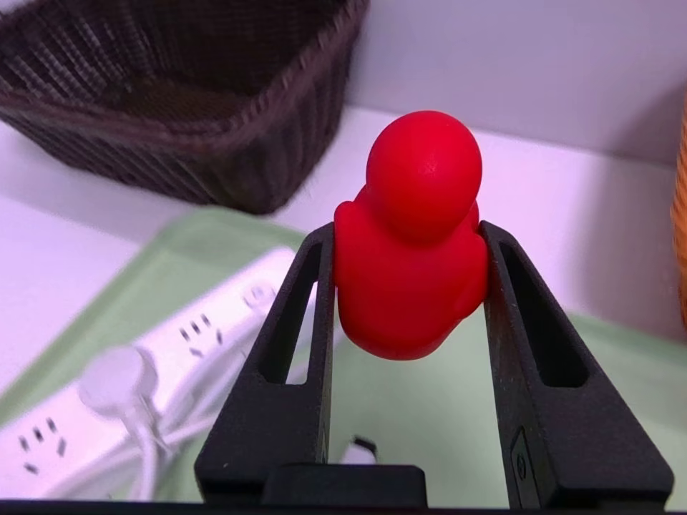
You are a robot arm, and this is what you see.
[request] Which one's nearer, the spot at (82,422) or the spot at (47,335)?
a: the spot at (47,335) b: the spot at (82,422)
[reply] b
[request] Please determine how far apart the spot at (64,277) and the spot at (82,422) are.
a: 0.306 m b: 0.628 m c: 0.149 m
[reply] c
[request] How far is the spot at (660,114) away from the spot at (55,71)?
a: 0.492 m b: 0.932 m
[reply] a
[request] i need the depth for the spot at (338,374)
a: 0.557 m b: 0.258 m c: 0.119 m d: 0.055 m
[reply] b
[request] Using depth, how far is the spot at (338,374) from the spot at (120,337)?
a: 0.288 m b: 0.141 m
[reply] b
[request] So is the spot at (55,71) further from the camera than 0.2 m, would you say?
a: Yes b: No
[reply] a
